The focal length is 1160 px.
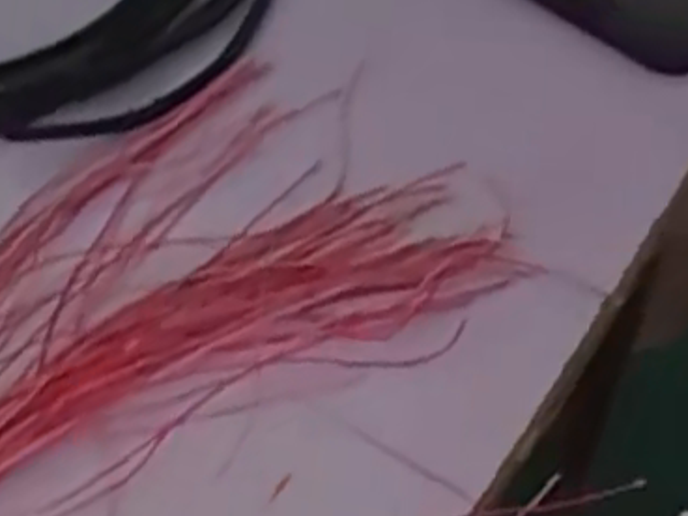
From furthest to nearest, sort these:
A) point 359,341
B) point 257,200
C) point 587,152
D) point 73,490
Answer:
point 587,152, point 257,200, point 359,341, point 73,490

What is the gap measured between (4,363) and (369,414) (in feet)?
0.487

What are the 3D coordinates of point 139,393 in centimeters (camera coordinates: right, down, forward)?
(-8.0, 5.3, 45.4)

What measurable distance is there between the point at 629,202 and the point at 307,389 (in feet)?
1.398

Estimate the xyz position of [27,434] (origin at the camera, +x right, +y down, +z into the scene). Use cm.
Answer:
(-12.1, 6.8, 44.5)

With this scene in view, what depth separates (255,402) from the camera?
18.02 inches

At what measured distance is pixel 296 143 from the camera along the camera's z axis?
562mm

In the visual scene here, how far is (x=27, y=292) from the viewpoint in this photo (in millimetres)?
495

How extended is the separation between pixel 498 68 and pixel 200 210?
0.852 feet

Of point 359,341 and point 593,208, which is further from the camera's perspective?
point 593,208

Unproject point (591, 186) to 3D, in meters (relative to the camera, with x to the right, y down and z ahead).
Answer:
(0.169, -0.050, 0.809)

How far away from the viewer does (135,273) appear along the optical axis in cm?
50.4

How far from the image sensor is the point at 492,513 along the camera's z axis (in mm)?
439

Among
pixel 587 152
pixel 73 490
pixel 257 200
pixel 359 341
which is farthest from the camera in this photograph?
pixel 587 152

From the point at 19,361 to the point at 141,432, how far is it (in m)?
0.064

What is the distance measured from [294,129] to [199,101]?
0.051 meters

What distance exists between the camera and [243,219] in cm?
53.3

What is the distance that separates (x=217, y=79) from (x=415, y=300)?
16.3cm

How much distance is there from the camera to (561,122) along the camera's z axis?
2.460ft

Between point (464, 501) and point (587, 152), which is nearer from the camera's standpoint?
point (464, 501)

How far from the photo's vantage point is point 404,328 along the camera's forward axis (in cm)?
48.9

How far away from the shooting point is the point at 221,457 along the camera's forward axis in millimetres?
446

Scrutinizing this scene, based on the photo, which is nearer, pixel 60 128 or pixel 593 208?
pixel 60 128
